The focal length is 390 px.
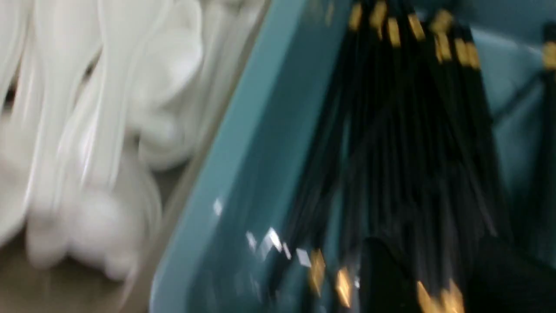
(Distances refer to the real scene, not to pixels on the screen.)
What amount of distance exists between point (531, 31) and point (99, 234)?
31.1cm

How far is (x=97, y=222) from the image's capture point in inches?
7.83

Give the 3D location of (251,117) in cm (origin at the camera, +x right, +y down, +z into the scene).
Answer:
(-1.5, -2.0, 17.1)

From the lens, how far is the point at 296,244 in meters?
0.228

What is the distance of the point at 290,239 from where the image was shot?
22.9cm

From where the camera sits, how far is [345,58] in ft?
0.907

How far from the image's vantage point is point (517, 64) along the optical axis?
28.9 centimetres

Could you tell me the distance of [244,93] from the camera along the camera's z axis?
0.572ft

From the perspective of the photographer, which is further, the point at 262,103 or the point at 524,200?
the point at 524,200

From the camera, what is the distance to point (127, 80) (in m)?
0.217

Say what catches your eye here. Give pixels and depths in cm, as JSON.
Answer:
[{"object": "chopsticks", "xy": [412, 131], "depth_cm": 25.5}]

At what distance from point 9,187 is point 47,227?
0.099ft

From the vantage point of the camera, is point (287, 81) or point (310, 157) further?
point (310, 157)

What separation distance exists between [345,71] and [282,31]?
0.097 m

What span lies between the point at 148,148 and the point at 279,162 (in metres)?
0.070

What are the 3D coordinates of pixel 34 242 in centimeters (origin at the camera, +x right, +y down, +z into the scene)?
(-12.3, 3.9, 19.4)

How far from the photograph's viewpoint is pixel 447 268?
219mm

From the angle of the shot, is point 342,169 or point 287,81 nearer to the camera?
point 287,81
